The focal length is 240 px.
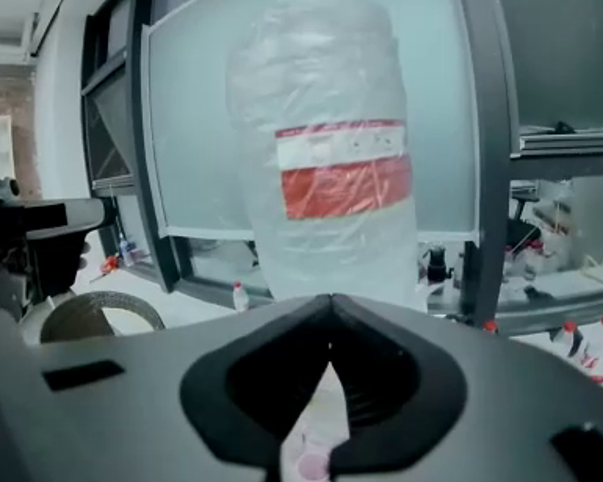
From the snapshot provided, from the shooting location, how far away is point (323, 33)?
0.174 m

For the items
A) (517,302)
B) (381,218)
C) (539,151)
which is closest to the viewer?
(381,218)

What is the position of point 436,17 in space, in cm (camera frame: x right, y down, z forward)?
(43.4, -70.8, 47.2)

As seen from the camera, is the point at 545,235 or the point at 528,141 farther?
the point at 545,235

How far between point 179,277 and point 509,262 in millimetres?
1965

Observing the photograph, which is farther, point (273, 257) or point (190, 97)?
point (190, 97)

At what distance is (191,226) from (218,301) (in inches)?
17.60

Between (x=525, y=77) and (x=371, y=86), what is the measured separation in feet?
2.575

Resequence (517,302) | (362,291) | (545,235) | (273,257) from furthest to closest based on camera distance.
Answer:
(545,235) → (517,302) → (273,257) → (362,291)

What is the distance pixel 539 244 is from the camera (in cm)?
94.4

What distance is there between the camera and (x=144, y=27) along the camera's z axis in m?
0.942

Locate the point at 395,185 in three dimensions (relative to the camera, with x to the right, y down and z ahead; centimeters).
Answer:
(10.8, -6.1, 25.4)

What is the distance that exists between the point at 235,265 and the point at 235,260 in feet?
0.106

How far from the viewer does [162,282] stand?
149.1cm

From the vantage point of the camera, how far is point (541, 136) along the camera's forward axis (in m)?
0.452

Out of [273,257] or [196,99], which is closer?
[273,257]

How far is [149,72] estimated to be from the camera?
106.7cm

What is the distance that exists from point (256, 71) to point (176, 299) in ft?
4.982

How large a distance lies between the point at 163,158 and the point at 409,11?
55.28 inches

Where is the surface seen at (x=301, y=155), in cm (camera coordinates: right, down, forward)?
(-0.1, -8.7, 23.3)

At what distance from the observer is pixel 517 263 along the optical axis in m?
0.982

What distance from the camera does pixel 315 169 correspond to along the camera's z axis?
23.4 centimetres

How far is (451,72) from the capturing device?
0.536 meters
